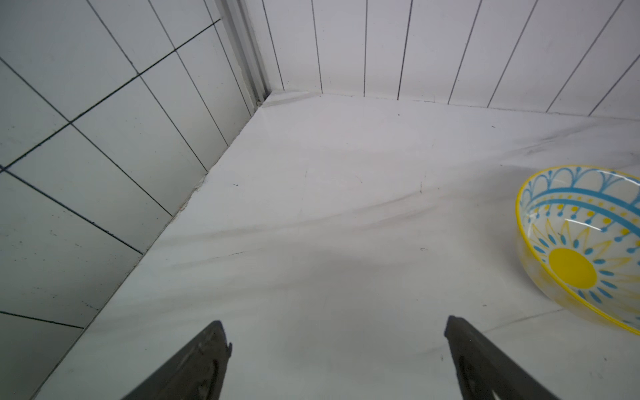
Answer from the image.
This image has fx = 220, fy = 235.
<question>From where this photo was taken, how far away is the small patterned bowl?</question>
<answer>From the viewpoint of this photo, the small patterned bowl is 180 mm away.</answer>
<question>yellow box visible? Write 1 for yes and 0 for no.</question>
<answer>0</answer>
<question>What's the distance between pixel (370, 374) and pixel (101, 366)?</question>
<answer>The direct distance between pixel (370, 374) and pixel (101, 366) works out to 203 mm.</answer>
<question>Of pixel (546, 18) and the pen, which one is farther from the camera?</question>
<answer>No pen in view, so I can't say.</answer>
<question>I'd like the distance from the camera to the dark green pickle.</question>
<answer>I can't find the dark green pickle in this picture.</answer>
